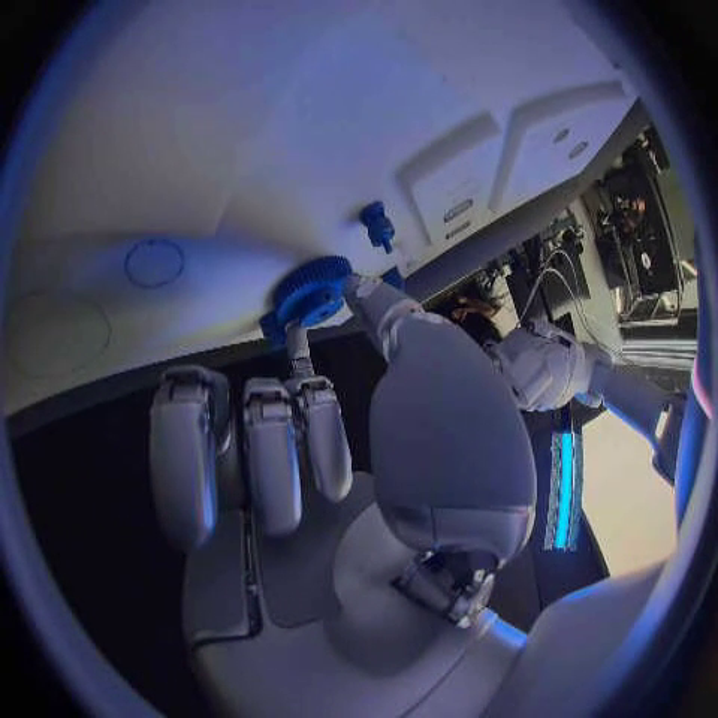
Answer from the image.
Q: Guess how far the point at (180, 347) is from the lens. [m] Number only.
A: 0.113
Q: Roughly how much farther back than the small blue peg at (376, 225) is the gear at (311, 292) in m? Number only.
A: 0.033
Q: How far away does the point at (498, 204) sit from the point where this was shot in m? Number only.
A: 0.133
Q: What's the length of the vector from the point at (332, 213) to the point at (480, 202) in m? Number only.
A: 0.123
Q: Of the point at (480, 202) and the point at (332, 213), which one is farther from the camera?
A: point at (480, 202)
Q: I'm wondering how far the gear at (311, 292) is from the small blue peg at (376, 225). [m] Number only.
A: 0.056
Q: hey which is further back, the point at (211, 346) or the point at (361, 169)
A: point at (211, 346)
